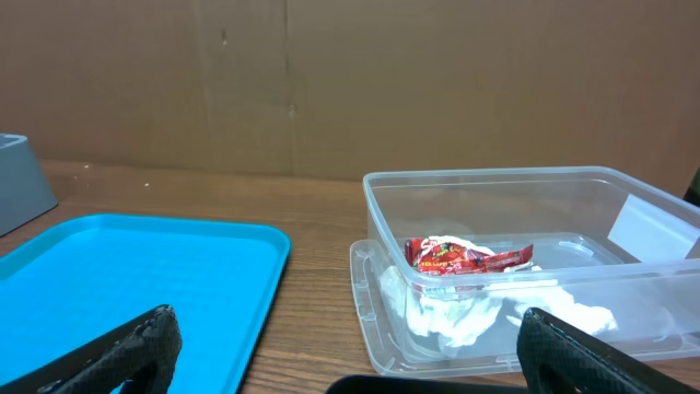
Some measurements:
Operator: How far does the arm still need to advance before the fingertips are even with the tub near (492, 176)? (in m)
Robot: 0.317
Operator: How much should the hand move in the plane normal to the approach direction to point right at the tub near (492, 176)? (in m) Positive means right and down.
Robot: +0.169, +0.081
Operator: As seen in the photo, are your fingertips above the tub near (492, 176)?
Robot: no
